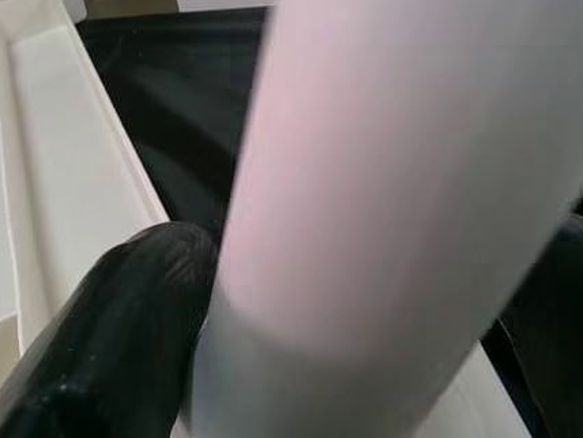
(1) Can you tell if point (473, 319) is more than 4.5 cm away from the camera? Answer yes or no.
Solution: Yes.
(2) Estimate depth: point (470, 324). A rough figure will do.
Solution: 7 cm.
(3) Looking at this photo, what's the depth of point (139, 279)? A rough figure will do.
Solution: 7 cm.
